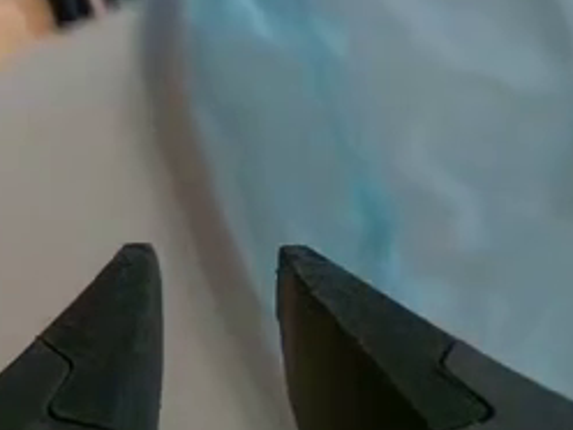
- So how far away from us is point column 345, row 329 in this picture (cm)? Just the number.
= 7.9
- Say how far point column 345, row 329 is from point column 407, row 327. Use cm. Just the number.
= 0.7
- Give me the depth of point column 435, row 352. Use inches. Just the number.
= 3.0
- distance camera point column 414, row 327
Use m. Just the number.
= 0.082
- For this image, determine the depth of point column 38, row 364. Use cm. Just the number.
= 6.7
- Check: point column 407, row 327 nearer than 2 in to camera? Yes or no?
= No.
